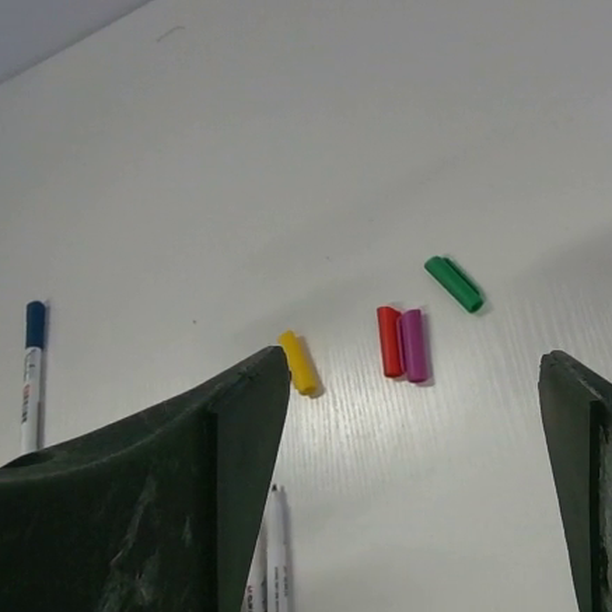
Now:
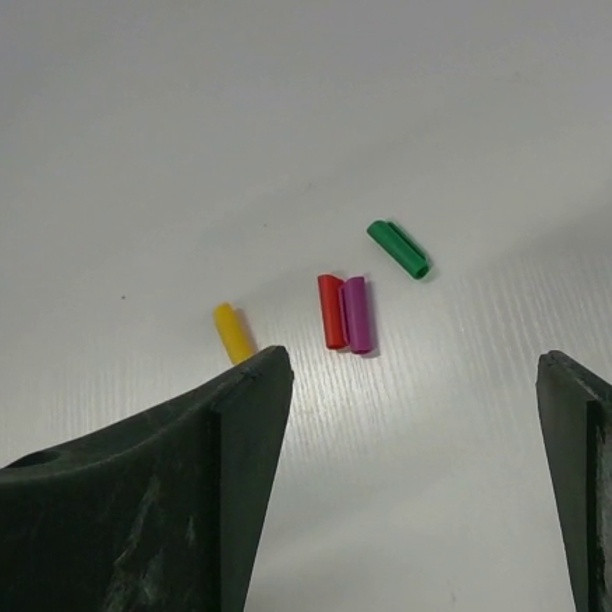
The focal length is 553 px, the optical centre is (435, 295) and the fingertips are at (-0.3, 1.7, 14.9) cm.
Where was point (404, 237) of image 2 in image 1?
[459, 272]
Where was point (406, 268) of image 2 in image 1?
[462, 302]
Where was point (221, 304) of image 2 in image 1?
[285, 332]
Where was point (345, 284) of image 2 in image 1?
[402, 316]
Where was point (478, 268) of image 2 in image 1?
[529, 303]
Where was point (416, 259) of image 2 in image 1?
[471, 294]
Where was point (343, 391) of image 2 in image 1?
[399, 418]
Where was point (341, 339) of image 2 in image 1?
[398, 368]
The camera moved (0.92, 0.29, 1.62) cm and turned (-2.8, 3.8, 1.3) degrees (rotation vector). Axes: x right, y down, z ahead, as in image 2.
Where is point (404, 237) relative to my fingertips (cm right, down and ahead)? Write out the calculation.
In image 1: (459, 272)
Lens distortion: small
With the camera's turn undone = (459, 272) rotated by (2.8, -3.8, -1.3) degrees = (421, 245)
Shift in x = 421 - 404 = 17 px
Pixels from centre = 421 - 435 = -14 px
Depth = (focal length · move right - pixels from centre · move ahead) / shift = (553 · 0.92 - (-14) · 1.62) / 17 = (508.76 - (-22.68)) / 17 = 531.44 / 17 = 31.3 cm
Right of the camera = (x - centre x) · depth / focal length = (404 - 435) · 31.3 / 553 = -1.8 cm
Down from the camera = (y - centre y) · depth / focal length = (237 - 295) · 31.3 / 553 = -3.3 cm
From the fingertips = (right, down, depth) - fingertips = (-1.8, -3.3, 31.3) - (-0.3, 1.7, 14.9) = (-1.5, -5.0, 16.4) cm
If I closed now, would that point be between the fingertips? no
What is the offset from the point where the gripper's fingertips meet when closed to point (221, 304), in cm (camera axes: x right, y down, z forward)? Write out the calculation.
In image 1: (285, 332)
Lens distortion: small
With the camera's turn undone = (285, 332) rotated by (2.8, -3.8, -1.3) degrees = (246, 309)
Shift in x = 246 - 221 = 25 px
Pixels from centre = 246 - 435 = -189 px
Depth = (focal length · move right - pixels from centre · move ahead) / shift = (553 · 0.92 - (-189) · 1.62) / 25 = (508.76 - (-306.18)) / 25 = 814.94 / 25 = 32.6 cm
Right of the camera = (x - centre x) · depth / focal length = (221 - 435) · 32.6 / 553 = -12.6 cm
Down from the camera = (y - centre y) · depth / focal length = (304 - 295) · 32.6 / 553 = 0.5 cm
From the fingertips = (right, down, depth) - fingertips = (-12.6, 0.5, 32.6) - (-0.3, 1.7, 14.9) = (-12.3, -1.2, 17.7) cm
If I closed now, would that point be between the fingertips? no
